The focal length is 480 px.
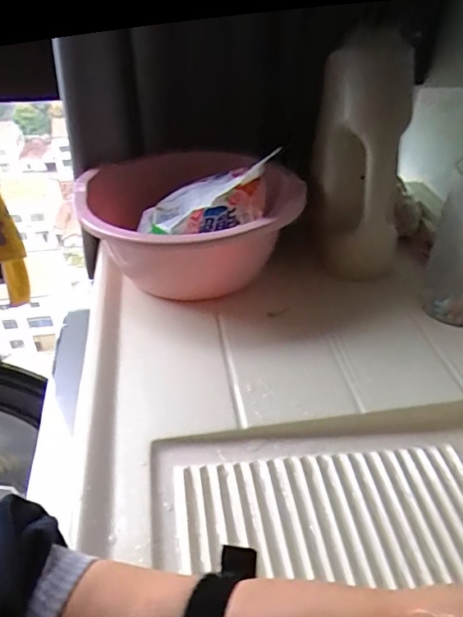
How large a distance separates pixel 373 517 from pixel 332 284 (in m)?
0.324

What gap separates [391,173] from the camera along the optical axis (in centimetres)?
62.7

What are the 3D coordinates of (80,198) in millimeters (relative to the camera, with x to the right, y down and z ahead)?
(-233, -171, 740)

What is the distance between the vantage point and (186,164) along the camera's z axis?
31.26 inches

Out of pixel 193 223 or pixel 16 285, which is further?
pixel 16 285

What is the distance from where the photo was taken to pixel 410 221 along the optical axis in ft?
2.583

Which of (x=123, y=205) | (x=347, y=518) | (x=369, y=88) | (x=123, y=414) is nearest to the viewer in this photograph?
(x=347, y=518)

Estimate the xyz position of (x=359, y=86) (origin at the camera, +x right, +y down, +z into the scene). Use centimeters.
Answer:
(16.1, -27.9, 60.2)

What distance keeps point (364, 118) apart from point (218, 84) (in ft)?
0.690

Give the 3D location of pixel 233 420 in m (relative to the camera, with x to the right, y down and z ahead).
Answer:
(0.002, 0.126, 0.536)

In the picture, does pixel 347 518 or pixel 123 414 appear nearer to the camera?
pixel 347 518

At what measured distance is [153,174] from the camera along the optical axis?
801mm

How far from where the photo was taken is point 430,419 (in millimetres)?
547

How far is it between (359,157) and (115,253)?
0.374 meters

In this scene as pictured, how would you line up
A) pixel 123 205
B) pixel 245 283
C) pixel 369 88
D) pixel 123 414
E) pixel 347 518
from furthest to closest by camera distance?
pixel 123 205 → pixel 245 283 → pixel 369 88 → pixel 123 414 → pixel 347 518

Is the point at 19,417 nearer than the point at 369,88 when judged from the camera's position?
No

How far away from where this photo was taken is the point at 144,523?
1.474 feet

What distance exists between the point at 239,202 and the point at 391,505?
0.429 meters

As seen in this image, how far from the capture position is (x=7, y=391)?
0.898 m

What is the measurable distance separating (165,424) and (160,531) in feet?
0.384

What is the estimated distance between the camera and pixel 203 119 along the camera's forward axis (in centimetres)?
79.3

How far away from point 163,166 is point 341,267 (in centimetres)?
33.4

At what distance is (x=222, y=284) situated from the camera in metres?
0.695
